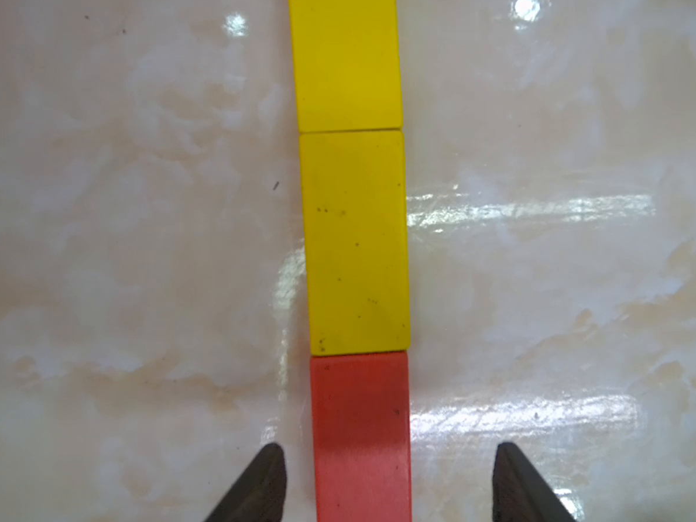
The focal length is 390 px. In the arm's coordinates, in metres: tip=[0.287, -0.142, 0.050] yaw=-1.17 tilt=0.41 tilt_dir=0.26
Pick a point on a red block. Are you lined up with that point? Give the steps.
Red block: at (359, 385)
Where the gripper would land: (389, 413)
Error right in the image ≈ -0.009 m
Error up in the image ≈ 0.008 m
Image right, in the arm's axes = (cos(yaw), sin(yaw)) = (cos(-1.17), sin(-1.17)) = (0.390, -0.921)
Image up, in the arm's axes = (-sin(yaw), cos(yaw)) = (0.921, 0.390)
Move = error right × image right + error up × image up = -0.009 × (0.390, -0.921) + 0.008 × (0.921, 0.390) = (0.004, 0.011) m
New position = tip + move = (0.287, -0.142) + (0.004, 0.011) = (0.291, -0.131) m
Distance to move = √(0.004² + 0.011²) = 0.012 m
Lined up (within 0.02 m)? 0.012 < 0.02, so yes
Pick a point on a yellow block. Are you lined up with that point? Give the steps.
Yellow block: at (355, 208)
Where the gripper would land: (389, 413)
Error right in the image ≈ -0.009 m
Error up in the image ≈ 0.057 m
Image right, in the arm's axes = (cos(yaw), sin(yaw)) = (cos(-1.17), sin(-1.17)) = (0.390, -0.921)
Image up, in the arm's axes = (-sin(yaw), cos(yaw)) = (0.921, 0.390)
Move = error right × image right + error up × image up = -0.009 × (0.390, -0.921) + 0.057 × (0.921, 0.390) = (0.049, 0.031) m
New position = tip + move = (0.287, -0.142) + (0.049, 0.031) = (0.336, -0.111) m
Distance to move = √(0.049² + 0.031²) = 0.058 m
Lined up (within 0.02 m)? 0.058 ≥ 0.02, so no
